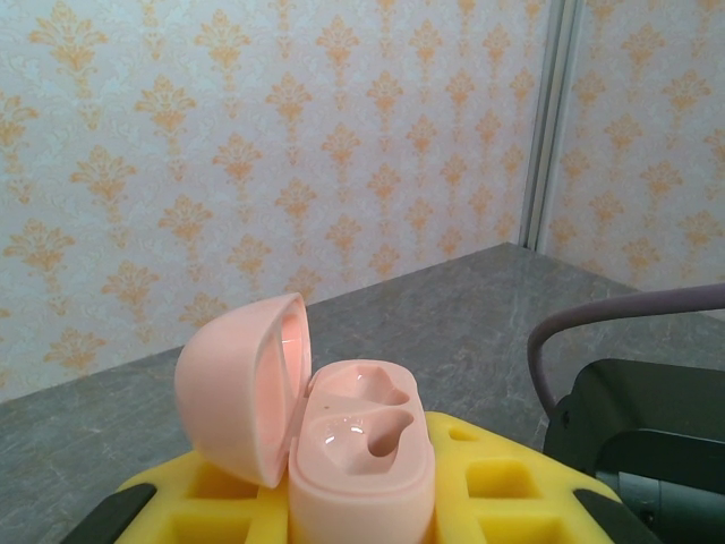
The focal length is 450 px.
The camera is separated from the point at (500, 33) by 68 centimetres.
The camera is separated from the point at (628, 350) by 54 centimetres.
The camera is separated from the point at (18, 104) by 40 centimetres.
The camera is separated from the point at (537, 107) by 78 centimetres.
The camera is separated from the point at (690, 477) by 12 centimetres.
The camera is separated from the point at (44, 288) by 46 centimetres.
